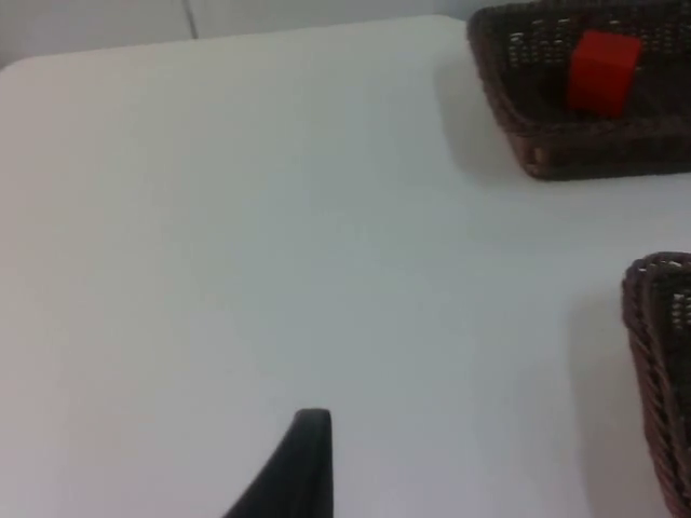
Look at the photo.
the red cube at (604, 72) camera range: 0.56 metres.
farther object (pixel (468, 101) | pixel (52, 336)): Pixel (468, 101).
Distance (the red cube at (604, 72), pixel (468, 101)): 0.13 metres.
